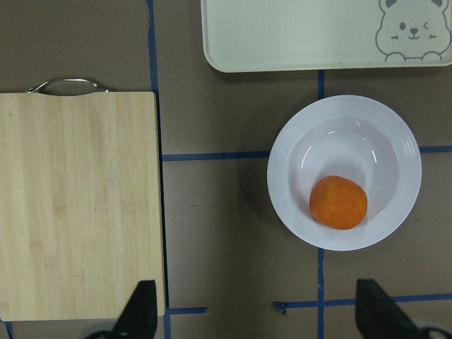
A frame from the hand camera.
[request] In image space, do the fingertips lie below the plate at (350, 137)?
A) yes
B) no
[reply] A) yes
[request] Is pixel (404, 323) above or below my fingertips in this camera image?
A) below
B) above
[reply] A) below
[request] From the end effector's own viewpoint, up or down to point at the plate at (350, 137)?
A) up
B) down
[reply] A) up
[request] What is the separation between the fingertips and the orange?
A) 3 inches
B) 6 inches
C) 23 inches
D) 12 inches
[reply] D) 12 inches
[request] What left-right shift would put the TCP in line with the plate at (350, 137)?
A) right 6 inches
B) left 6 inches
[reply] A) right 6 inches
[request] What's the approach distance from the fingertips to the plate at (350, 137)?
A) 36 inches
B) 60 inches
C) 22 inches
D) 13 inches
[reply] D) 13 inches
